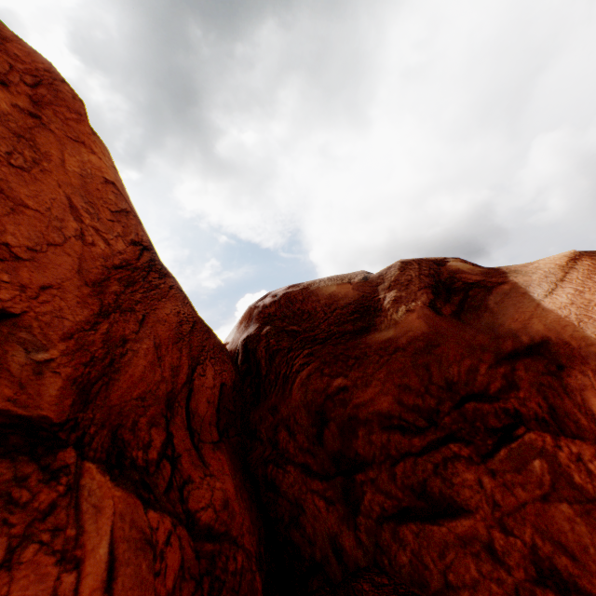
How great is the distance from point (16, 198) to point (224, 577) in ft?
29.9

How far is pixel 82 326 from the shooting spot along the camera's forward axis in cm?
638

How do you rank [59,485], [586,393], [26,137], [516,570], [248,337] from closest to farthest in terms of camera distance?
[59,485] → [516,570] → [586,393] → [26,137] → [248,337]

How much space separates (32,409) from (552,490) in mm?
9554

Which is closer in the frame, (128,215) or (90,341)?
(90,341)

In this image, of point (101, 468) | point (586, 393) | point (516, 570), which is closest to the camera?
point (101, 468)

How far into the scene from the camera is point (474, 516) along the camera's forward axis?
6.50m

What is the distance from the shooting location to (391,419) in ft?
27.0

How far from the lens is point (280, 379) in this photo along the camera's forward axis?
11055 millimetres

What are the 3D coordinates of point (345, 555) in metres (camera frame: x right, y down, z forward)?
(1.26, 6.77, 7.84)

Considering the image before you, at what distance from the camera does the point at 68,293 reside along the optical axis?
655 cm

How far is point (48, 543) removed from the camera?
11.7 feet

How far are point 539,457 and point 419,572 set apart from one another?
3714 mm

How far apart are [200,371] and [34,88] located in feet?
28.8

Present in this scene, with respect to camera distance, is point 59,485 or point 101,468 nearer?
point 59,485

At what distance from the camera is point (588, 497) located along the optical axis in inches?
226

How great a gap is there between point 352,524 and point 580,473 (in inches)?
206

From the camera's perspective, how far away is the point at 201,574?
599cm

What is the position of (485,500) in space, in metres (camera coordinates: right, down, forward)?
(4.08, 4.40, 6.47)

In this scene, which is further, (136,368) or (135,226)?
(135,226)

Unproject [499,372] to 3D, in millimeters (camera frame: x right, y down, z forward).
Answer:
(5193, 1931, 7676)

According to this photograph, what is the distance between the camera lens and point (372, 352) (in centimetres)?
981

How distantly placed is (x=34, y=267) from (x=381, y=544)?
397 inches
